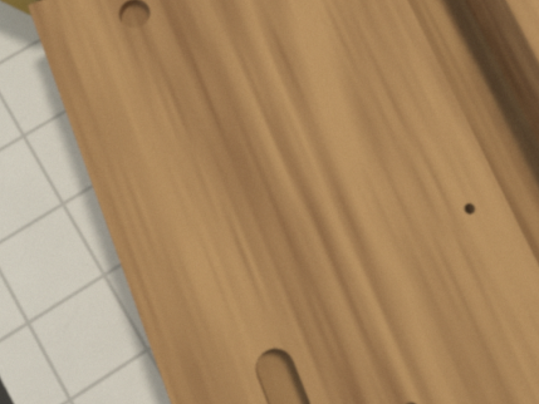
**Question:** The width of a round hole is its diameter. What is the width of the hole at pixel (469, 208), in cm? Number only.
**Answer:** 0.4

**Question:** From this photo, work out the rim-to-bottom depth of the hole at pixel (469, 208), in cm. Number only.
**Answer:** 0.6

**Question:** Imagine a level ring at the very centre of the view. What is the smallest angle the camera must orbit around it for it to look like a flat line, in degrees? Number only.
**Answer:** 81

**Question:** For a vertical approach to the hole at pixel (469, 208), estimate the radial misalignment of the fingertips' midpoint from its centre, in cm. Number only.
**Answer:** 9.0

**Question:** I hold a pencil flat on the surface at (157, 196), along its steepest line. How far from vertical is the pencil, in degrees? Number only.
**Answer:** 90

